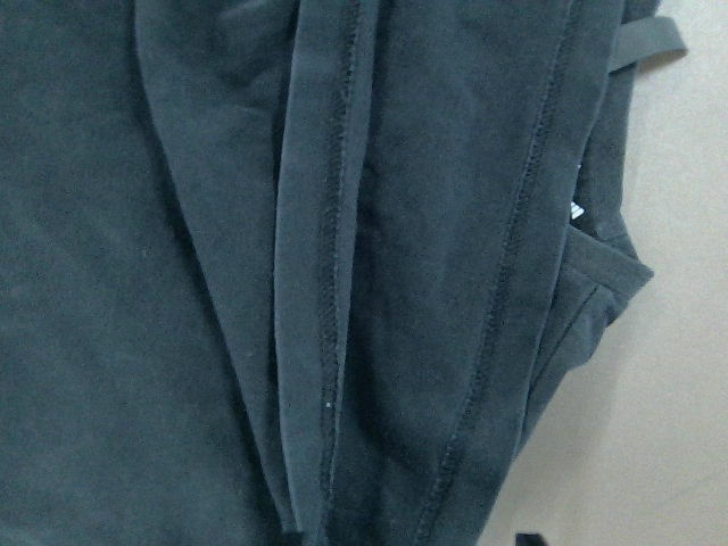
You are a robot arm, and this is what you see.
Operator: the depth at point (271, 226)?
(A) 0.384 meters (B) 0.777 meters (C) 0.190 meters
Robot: (C) 0.190 meters
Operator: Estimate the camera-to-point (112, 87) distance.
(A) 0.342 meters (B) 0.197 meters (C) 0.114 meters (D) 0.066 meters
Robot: (B) 0.197 meters
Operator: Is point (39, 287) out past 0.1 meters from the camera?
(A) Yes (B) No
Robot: (A) Yes
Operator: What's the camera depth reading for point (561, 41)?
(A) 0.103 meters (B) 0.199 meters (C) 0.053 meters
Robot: (B) 0.199 meters
